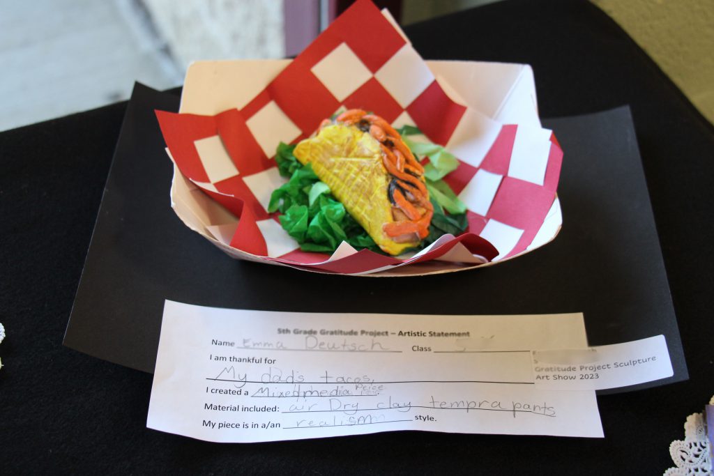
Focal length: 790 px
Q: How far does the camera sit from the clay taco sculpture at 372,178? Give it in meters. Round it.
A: That's 0.42 m.
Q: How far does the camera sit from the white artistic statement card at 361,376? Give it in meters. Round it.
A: That's 0.39 m.
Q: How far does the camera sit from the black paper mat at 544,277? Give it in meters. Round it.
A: That's 0.43 m.
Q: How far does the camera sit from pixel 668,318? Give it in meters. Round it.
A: That's 0.41 m.
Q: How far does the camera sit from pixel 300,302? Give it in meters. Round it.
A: That's 0.41 m.
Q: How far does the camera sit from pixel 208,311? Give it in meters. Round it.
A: That's 0.40 m.
